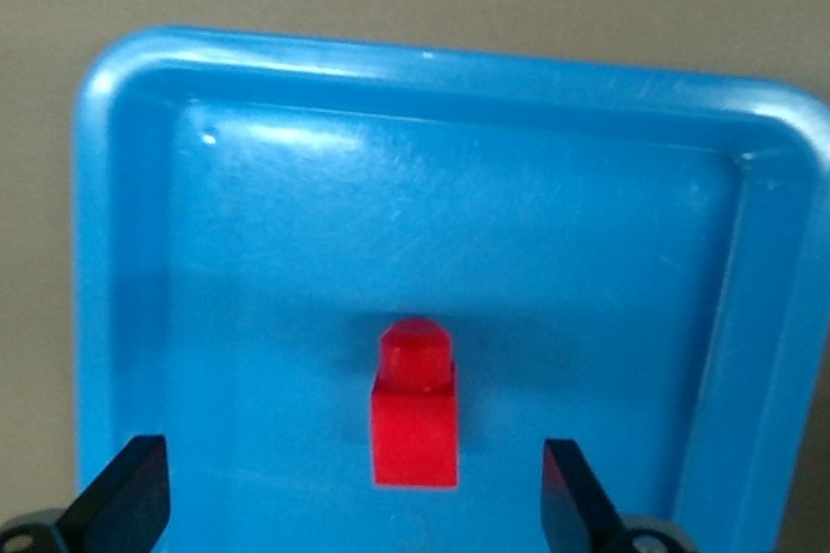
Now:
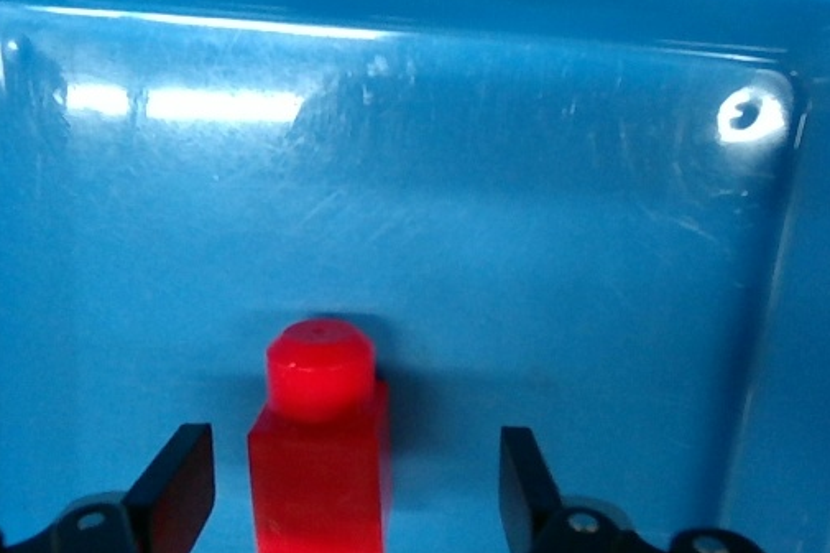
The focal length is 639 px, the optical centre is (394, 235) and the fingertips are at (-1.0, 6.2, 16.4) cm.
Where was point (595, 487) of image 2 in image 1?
[598, 442]
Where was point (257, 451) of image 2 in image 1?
[375, 405]
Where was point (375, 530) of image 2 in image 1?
[452, 458]
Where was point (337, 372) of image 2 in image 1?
[427, 356]
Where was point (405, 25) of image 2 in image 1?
[472, 125]
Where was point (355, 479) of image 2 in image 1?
[438, 428]
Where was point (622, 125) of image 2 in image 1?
[618, 191]
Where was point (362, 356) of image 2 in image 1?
[444, 345]
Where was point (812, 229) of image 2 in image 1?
[747, 263]
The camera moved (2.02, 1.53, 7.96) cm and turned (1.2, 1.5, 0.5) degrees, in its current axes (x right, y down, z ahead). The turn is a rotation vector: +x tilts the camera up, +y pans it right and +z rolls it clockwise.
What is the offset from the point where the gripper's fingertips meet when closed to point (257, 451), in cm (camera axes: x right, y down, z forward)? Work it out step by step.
Same point in image 1: (375, 405)
Lens distortion: small
Corrected for the turn = (375, 405) rotated by (-1.2, -1.5, -0.5) degrees = (360, 420)
Shift in x = 360 - 257 = 103 px
Pixels from centre = 360 - 394 = -34 px
Depth = (focal length * move right - pixels from centre * move ahead) / shift = (639 * 2.02 - (-34) * 7.96) / 103 = (1290.78 - (-270.64)) / 103 = 1561.42 / 103 = 15.2 cm
Right of the camera = (x - centre x) * depth / focal length = (257 - 394) * 15.2 / 639 = -3.3 cm
Down from the camera = (y - centre y) * depth / focal length = (451 - 235) * 15.2 / 639 = 5.1 cm
Offset = (right, down, depth) - fingertips = (-3.3, 5.1, 15.2) - (-1.0, 6.2, 16.4) = (-2.3, -1.1, -1.2) cm
Between the fingers? maybe
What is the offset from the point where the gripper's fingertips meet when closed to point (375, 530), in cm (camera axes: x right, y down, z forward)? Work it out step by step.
Same point in image 1: (452, 458)
Lens distortion: small
Corrected for the turn = (452, 458) rotated by (-1.2, -1.5, -0.5) degrees = (438, 472)
Shift in x = 438 - 375 = 63 px
Pixels from centre = 438 - 394 = 44 px
Depth = (focal length * move right - pixels from centre * move ahead) / shift = (639 * 2.02 - 44 * 7.96) / 63 = (1290.78 - 350.24) / 63 = 940.54 / 63 = 14.9 cm
Right of the camera = (x - centre x) * depth / focal length = (375 - 394) * 14.9 / 639 = -0.4 cm
Down from the camera = (y - centre y) * depth / focal length = (530 - 235) * 14.9 / 639 = 6.9 cm
Offset = (right, down, depth) - fingertips = (-0.4, 6.9, 14.9) - (-1.0, 6.2, 16.4) = (0.6, 0.7, -1.5) cm
Between the fingers? yes
